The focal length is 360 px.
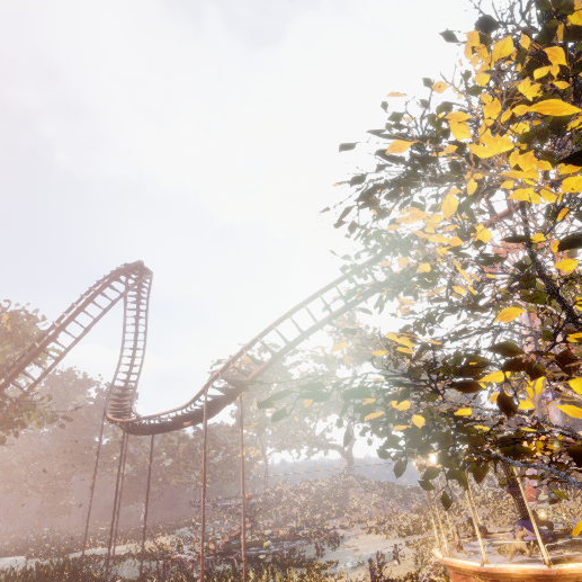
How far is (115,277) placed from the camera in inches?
1108

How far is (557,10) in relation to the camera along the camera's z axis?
10.1ft

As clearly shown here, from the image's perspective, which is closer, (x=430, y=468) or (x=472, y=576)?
(x=430, y=468)

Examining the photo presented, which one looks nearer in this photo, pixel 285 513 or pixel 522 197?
pixel 522 197

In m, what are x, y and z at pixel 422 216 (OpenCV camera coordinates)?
(1.42, -0.79, 3.82)

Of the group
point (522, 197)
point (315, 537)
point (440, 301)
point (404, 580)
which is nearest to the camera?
point (440, 301)

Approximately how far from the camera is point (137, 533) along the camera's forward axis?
46828 millimetres

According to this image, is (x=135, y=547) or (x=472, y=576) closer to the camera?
(x=472, y=576)

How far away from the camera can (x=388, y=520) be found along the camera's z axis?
40253mm

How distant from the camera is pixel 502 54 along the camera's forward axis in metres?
3.42

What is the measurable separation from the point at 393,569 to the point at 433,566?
12.9ft

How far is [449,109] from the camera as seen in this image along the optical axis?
3421mm

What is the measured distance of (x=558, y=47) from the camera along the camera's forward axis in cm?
309

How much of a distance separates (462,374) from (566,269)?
0.93 metres

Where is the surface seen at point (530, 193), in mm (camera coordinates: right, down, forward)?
(2292, -934, 3374)

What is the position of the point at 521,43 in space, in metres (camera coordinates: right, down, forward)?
(1.98, -2.12, 3.04)

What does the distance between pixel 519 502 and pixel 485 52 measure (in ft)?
59.0

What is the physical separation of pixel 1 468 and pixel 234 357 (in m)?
94.2

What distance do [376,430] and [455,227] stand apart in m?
2.79

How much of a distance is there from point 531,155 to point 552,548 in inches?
698

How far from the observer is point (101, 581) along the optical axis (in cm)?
2285

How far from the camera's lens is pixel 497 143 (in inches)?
123

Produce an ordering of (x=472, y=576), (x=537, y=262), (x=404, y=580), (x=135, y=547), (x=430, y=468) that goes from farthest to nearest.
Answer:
(x=135, y=547)
(x=404, y=580)
(x=472, y=576)
(x=537, y=262)
(x=430, y=468)
